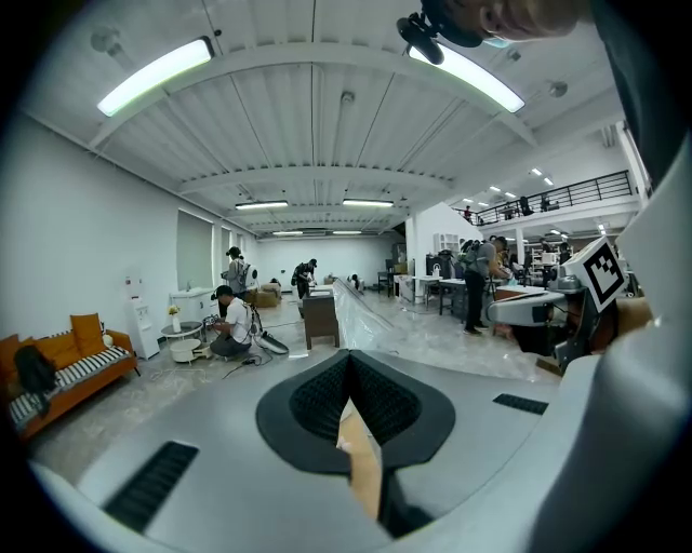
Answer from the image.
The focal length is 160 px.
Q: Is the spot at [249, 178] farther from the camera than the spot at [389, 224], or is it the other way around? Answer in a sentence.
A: My answer is the spot at [389, 224].
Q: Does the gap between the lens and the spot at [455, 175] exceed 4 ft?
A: yes
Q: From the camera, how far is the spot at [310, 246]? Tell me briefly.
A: 19.2 ft.
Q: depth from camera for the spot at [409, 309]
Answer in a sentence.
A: I'd say 13.2 ft.
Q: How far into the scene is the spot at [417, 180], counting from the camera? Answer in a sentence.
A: That's 9.4 ft.
